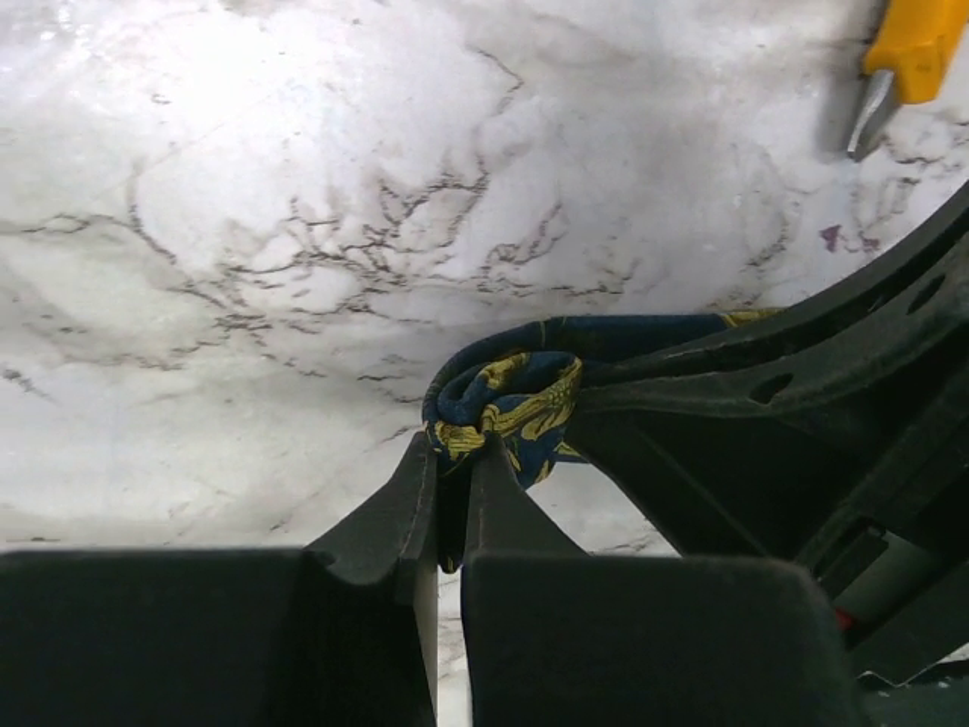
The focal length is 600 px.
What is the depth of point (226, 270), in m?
0.165
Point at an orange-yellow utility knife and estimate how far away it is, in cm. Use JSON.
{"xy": [910, 56], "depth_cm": 16.2}
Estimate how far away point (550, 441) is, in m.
0.165
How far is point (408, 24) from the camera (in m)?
0.152
